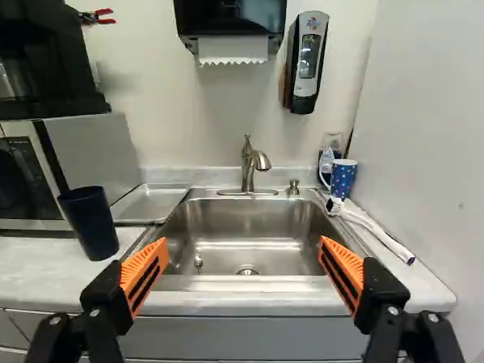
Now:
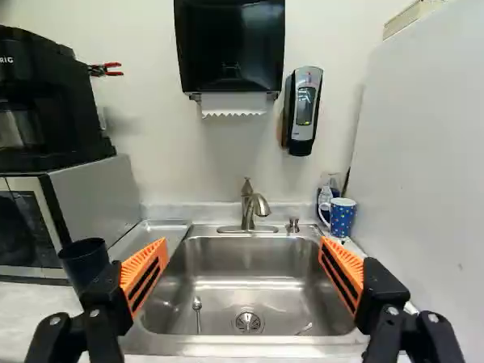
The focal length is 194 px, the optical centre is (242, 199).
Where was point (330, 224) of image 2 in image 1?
[331, 185]
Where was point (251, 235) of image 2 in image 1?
[251, 197]
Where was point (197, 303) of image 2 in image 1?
[198, 260]
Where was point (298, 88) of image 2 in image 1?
[302, 36]
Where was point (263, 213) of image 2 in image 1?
[264, 168]
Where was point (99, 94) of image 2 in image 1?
[92, 48]
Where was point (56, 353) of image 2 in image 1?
on the gripper
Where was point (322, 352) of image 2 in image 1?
[320, 287]
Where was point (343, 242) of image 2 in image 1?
[343, 203]
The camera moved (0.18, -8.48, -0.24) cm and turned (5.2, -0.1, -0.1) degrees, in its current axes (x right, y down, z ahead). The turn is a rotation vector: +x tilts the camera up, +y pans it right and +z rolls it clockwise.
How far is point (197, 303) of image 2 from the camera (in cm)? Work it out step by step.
Match in image 1: (198, 260)
Lens distortion: small
Corrected for the turn = (198, 260) rotated by (-5.2, 0.1, 0.1) degrees = (197, 280)
Parallax in y = 280 - 303 = -23 px
Pixels from centre = 280 - 199 = 81 px
Depth = (focal length · move down - pixels from centre · move ahead) / parallax = (194 · (-8.48) - 81 · (-0.24)) / (-23) = (-1645.12 - (-19.44)) / (-23) = -1625.68 / (-23) = 70.7 cm
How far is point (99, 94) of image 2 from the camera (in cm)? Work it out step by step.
Match in image 1: (92, 48)
Lens distortion: too large to triangulate
Depth by eye ≈ 75.8 cm
